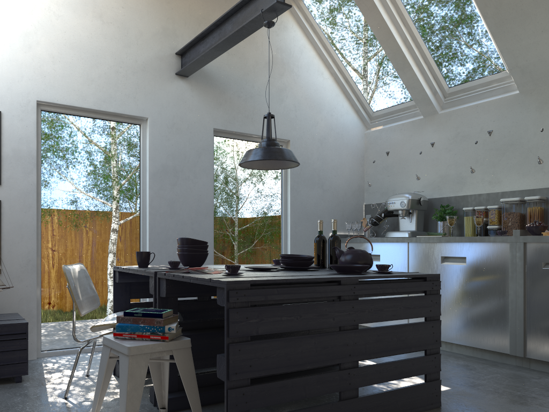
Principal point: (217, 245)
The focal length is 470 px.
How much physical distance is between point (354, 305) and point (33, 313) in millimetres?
2634

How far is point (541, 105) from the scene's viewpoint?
408cm

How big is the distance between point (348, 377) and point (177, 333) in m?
0.90

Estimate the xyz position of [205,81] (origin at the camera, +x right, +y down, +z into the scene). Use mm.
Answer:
(-97, -1632, 4647)

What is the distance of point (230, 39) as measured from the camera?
3714mm

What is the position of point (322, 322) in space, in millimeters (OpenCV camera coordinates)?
(520, 379, 2320)

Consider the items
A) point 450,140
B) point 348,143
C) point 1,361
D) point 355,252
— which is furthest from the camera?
point 348,143

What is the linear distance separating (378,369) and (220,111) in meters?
3.10

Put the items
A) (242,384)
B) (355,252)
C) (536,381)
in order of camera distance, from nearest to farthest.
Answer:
(242,384) < (355,252) < (536,381)

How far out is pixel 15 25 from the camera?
3767 mm

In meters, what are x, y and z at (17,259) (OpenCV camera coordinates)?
(-1.60, 0.11, 3.77)

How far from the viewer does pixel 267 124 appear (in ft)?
10.7

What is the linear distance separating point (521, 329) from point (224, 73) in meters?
3.49

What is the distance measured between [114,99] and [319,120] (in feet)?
7.98

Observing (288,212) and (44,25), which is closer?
(44,25)

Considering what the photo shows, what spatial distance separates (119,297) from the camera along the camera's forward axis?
342 centimetres

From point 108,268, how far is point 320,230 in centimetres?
197

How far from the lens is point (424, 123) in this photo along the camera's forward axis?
5060 millimetres

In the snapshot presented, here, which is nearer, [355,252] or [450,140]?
[355,252]

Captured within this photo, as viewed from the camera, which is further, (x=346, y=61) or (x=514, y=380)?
(x=346, y=61)

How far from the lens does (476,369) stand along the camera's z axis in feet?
12.0

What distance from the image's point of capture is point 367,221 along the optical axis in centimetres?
563

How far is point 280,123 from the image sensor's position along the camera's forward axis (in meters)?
5.12
